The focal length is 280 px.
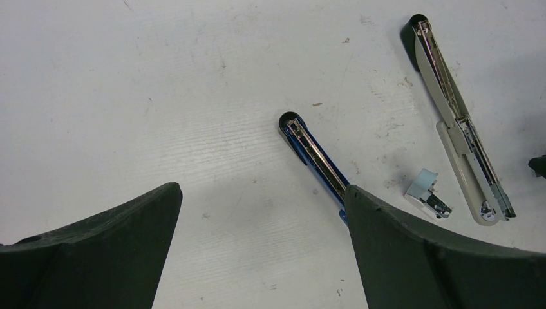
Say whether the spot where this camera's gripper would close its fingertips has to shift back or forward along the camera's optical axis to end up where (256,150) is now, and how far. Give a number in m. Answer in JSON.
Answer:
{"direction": "forward", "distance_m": 0.194}

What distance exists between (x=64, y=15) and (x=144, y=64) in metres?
0.107

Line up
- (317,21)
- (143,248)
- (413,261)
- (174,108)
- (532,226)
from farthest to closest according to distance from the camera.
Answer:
1. (532,226)
2. (317,21)
3. (174,108)
4. (143,248)
5. (413,261)

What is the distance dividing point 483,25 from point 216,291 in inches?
19.71

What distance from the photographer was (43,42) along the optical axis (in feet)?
1.051

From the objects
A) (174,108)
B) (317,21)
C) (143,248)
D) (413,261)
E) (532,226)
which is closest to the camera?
(413,261)

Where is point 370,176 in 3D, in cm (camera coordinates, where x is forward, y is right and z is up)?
(35.8, 12.7, -2.4)

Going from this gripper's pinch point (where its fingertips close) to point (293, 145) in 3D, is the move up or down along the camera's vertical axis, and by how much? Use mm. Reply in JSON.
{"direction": "up", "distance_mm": 32}

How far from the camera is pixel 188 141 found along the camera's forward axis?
33.5 cm

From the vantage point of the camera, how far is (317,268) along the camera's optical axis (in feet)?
1.139

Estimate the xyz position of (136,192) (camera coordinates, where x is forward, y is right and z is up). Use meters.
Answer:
(0.327, -0.159, -0.040)

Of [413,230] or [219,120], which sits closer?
[413,230]

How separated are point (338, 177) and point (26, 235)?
1.193 ft

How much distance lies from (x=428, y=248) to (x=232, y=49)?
327mm

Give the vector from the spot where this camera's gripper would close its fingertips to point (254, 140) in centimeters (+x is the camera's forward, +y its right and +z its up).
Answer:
(19.3, -1.6, 3.8)

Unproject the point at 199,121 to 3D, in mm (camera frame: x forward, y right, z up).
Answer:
(337, -87, 43)

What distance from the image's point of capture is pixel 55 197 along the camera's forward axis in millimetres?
317

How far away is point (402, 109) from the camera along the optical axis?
0.365 meters

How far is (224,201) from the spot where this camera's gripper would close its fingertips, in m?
0.198

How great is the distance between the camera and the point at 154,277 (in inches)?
4.60

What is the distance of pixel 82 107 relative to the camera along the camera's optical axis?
0.323 metres

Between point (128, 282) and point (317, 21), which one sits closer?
point (128, 282)

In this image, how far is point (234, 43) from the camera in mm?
343

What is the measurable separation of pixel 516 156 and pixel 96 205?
548 mm

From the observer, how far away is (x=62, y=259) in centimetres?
6.6

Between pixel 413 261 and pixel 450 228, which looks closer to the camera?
pixel 413 261

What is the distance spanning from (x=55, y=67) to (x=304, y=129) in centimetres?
29.8
